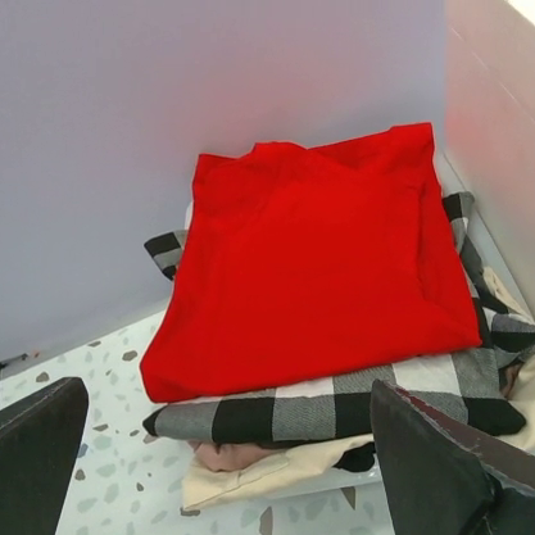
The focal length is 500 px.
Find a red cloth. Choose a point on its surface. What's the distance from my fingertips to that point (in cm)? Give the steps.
Where the fingertips would meet: at (226, 391), depth ~ 14.8 cm
Red cloth: at (321, 271), depth ~ 40.9 cm
Forward = object depth - fingertip depth = 40.9 - 14.8 = 26.1 cm
Right of the fingertips ~ 6.3 cm
Down from the fingertips ~ -5.4 cm
Distance = sqrt(forward**2 + right**2 + down**2) = sqrt(26.1**2 + 6.3**2 + (-5.4)**2) = 27.4 cm
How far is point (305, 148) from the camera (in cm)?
51.9
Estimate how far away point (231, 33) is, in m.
0.45
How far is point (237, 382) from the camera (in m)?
0.35
